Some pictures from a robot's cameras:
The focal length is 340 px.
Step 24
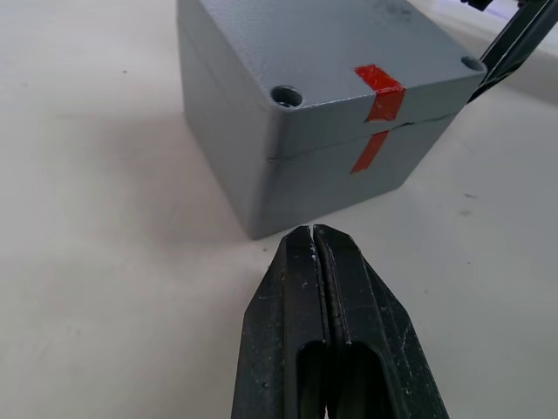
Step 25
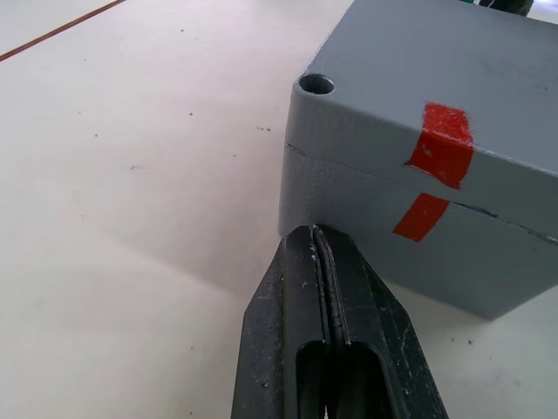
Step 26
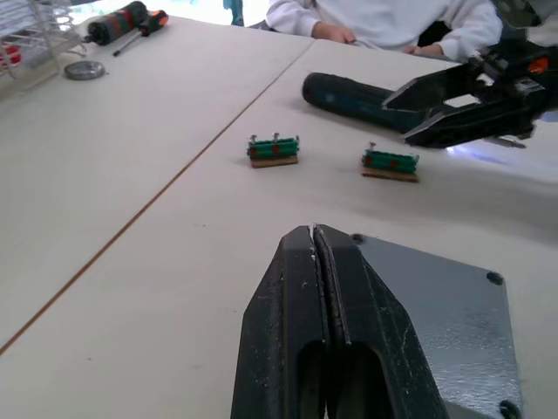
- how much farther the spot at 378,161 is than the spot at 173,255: 7.8 centimetres
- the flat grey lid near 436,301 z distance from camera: 15.1 centimetres
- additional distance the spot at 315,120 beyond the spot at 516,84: 14.1 centimetres
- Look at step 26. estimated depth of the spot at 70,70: 41.8 centimetres
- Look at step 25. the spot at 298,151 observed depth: 7.4 centimetres
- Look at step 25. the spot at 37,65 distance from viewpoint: 15.6 centimetres
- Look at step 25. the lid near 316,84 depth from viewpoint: 6.8 centimetres
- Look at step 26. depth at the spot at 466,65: 27.6 centimetres
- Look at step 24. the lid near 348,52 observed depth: 9.4 centimetres
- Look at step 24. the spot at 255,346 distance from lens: 6.0 centimetres
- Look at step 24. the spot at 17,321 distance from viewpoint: 9.0 centimetres
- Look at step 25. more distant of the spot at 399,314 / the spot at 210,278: the spot at 210,278
